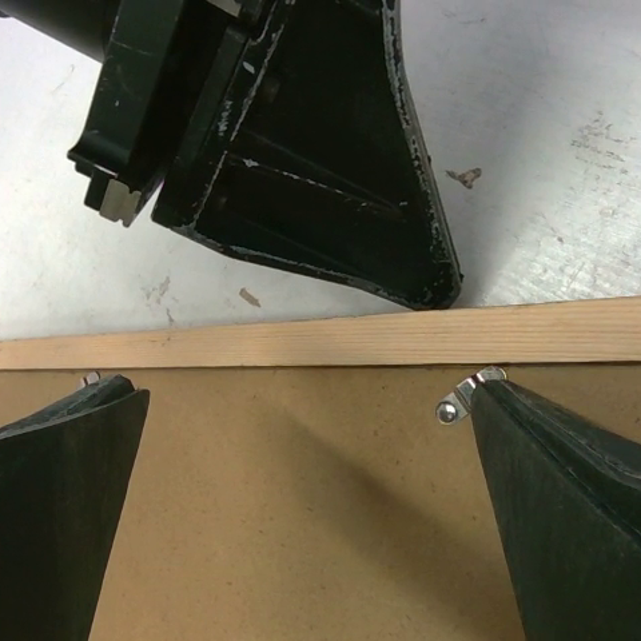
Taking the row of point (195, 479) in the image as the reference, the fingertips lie above it.
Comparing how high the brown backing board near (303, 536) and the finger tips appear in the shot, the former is lower.
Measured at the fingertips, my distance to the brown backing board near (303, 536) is 6 centimetres.
